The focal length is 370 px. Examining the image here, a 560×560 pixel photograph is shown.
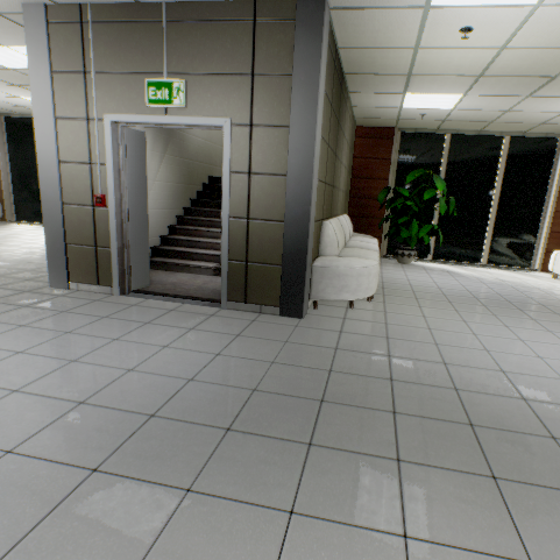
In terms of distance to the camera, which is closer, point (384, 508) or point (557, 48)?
point (384, 508)

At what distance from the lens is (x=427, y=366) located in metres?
3.24

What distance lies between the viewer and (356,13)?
12.9 ft

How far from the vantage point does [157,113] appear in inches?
172

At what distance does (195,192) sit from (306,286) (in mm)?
4985

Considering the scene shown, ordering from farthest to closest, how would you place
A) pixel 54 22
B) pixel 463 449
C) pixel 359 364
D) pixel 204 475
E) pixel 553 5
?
pixel 54 22 → pixel 553 5 → pixel 359 364 → pixel 463 449 → pixel 204 475

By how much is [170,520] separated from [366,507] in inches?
34.4

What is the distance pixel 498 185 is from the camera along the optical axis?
9127mm

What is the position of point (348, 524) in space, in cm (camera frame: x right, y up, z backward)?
(31, -108, -159)

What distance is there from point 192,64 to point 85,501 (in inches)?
163

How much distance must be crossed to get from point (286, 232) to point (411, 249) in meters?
5.55

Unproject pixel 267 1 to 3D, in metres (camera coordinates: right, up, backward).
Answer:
(-0.11, 2.79, -3.87)

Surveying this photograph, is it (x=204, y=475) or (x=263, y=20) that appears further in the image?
(x=263, y=20)

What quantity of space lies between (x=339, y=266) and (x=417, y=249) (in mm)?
6117

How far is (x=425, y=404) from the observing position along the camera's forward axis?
2.59 m

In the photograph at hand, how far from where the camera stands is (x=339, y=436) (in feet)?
7.23

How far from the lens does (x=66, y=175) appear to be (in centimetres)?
482

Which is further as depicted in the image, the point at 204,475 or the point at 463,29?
the point at 463,29

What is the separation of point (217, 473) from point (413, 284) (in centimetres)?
563

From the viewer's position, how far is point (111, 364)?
301 centimetres

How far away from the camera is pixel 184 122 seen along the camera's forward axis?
429cm

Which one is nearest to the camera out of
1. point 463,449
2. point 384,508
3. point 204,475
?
point 384,508

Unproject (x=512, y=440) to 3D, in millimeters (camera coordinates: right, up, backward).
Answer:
(1460, -1007, -2207)
